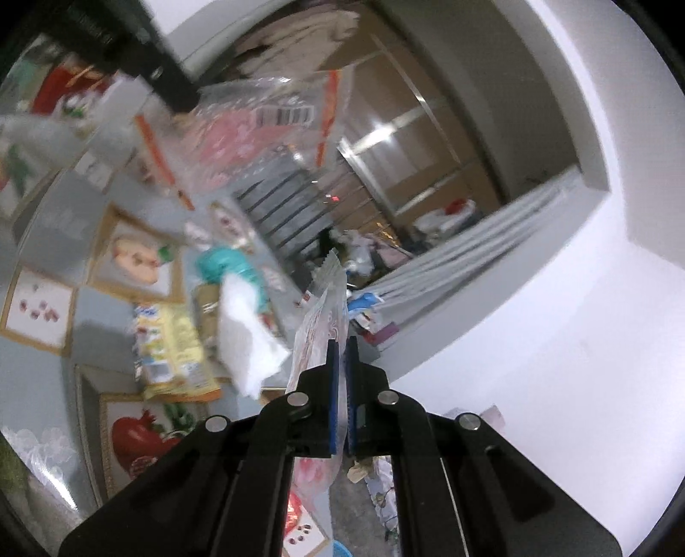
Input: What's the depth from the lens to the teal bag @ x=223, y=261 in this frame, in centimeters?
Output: 32.5 centimeters
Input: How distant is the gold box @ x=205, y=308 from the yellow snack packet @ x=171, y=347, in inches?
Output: 2.6 inches
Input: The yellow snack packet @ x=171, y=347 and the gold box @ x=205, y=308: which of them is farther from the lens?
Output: The gold box
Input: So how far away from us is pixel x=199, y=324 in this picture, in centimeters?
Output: 25.7 centimeters
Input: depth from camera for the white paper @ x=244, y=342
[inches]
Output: 10.1 inches
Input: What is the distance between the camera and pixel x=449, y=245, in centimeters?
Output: 151.3 centimeters
